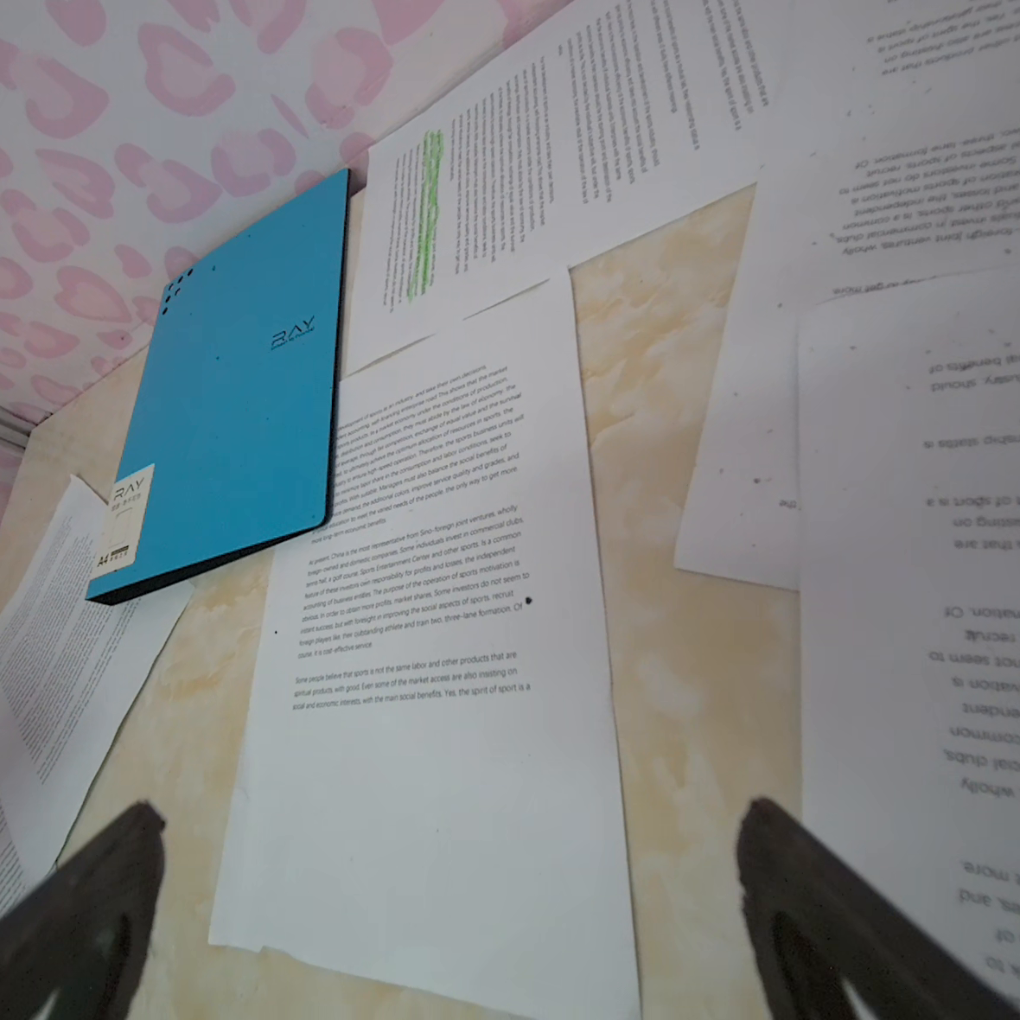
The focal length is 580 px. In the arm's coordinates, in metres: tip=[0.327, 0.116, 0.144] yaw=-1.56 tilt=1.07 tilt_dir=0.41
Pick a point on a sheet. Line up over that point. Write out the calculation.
Sheet: at (425, 859)
Going straight down, the gripper lands at: (678, 826)
Error right in the picture ~ -0.102 m
Error up in the picture ~ -0.011 m
Picture right, in the arm's axes = (cos(yaw), sin(yaw)) = (cos(-1.56), sin(-1.56)) = (0.011, -1.000)
Picture up, in the arm's axes = (-sin(yaw), cos(yaw)) = (1.000, 0.011)
Move = error right * picture right + error up * picture up = -0.102 * (0.011, -1.000) + (-0.011) * (1.000, 0.011) = (-0.012, 0.102) m
Goal = tip + move = (0.327, 0.116) + (-0.012, 0.102) = (0.315, 0.218) m
Length of the move = sqrt((-0.012)**2 + 0.102**2) = 0.103 m
Lined up to begin with (within 0.02 m)? 0.103 >= 0.02, so no
